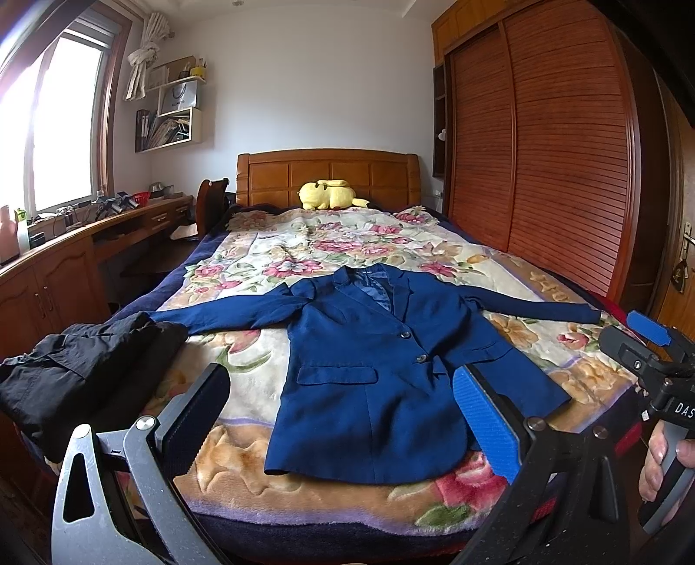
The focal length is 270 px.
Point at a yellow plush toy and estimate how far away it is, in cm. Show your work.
Position in the image: (322, 195)
Edge pixels: (299, 196), (355, 193)
Span in the image = sqrt((355 - 299)^2 + (196 - 193)^2) = 56 px
True span: about 36.6 cm
Depth = focal length * true span / span in the image = 270 * 36.6 / 56 = 176.5 cm
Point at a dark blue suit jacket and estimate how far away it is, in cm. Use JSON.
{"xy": [380, 338], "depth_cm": 51.7}
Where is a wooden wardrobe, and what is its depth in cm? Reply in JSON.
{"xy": [512, 191], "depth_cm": 103.8}
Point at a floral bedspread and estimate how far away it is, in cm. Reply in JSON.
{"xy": [264, 252], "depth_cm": 107.8}
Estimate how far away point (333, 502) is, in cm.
22.1
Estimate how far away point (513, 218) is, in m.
1.065
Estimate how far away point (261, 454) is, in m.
0.272
